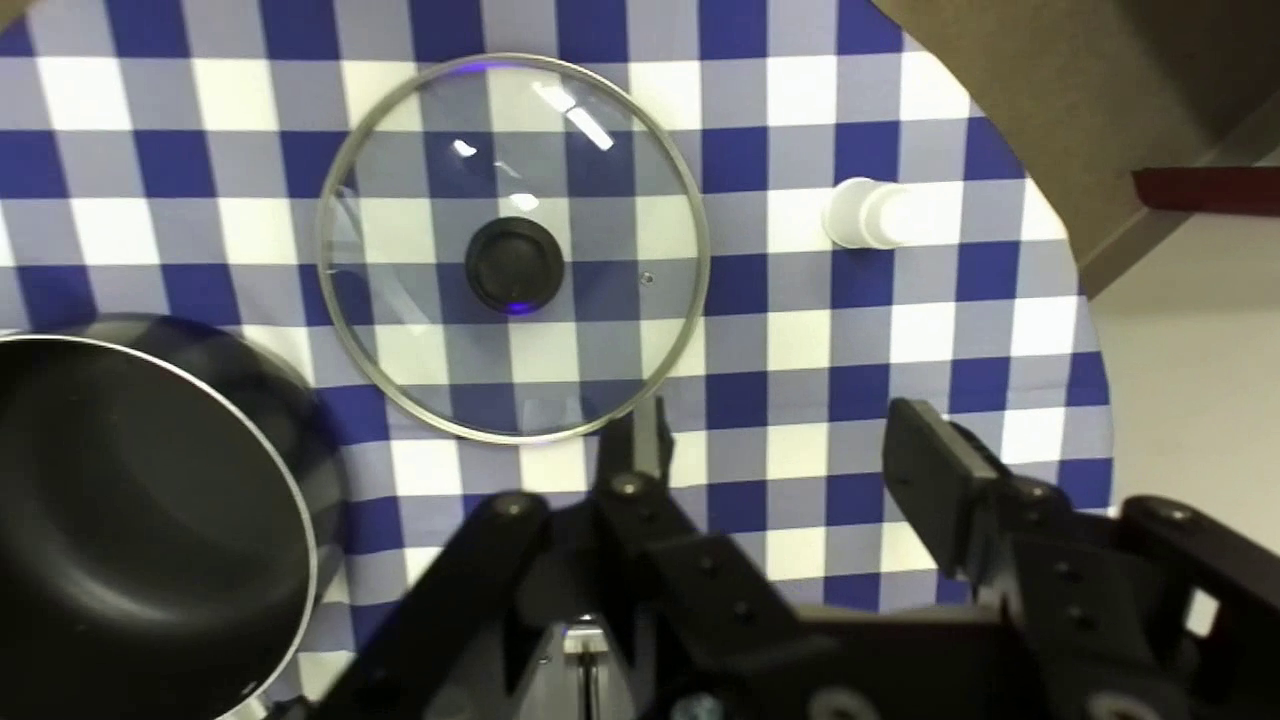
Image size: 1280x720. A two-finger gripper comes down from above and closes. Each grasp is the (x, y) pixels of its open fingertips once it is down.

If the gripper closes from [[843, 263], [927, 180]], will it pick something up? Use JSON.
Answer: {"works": true}

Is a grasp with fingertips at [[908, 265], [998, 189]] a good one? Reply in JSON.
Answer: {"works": false, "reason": "misses"}

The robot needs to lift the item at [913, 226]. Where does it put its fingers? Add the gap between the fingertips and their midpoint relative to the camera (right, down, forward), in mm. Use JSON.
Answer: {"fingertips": [[864, 263], [888, 166]], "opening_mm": 57, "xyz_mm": [140, -88, 437]}

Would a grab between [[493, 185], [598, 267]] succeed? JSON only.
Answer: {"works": false, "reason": "slips"}

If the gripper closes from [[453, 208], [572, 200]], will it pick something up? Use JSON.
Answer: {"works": false, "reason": "slips"}

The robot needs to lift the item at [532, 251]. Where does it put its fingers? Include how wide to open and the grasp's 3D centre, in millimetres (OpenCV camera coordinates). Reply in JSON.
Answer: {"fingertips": [[465, 221], [568, 303]], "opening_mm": 79, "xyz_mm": [-76, -61, 451]}

